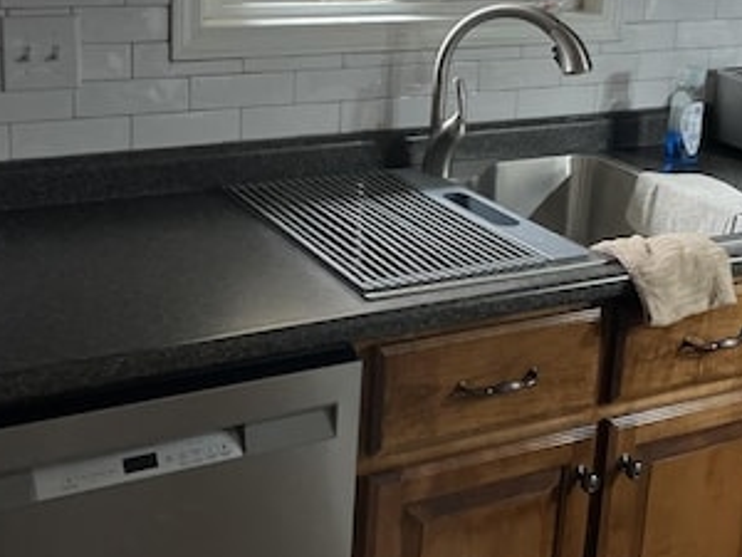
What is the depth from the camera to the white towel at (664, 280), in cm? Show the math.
Opposite edges: (592, 251), (727, 252)
Actual size across the view ≈ 20.0 cm
Apparent size = √((727 − 592)² + (252 − 251)²) = 135 px
Focal length ≈ 1280 px
Depth = focal length × actual size ÷ apparent size = 1280 × 20.0 ÷ 135 = 189.6 cm
